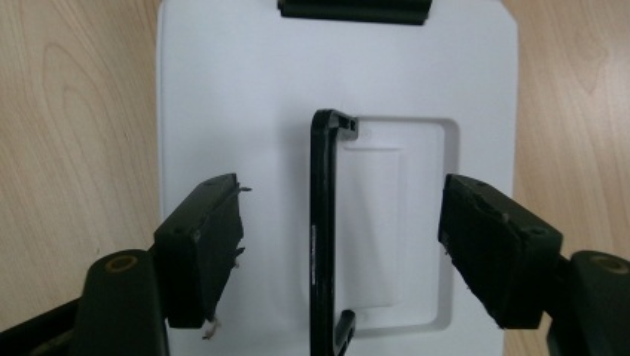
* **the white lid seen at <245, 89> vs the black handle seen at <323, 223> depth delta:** 30 millimeters
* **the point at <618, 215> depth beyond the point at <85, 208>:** 47 millimeters
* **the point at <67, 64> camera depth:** 158 millimeters
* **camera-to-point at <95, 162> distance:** 163 millimeters
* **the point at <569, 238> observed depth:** 207 millimeters
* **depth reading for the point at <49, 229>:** 163 millimeters
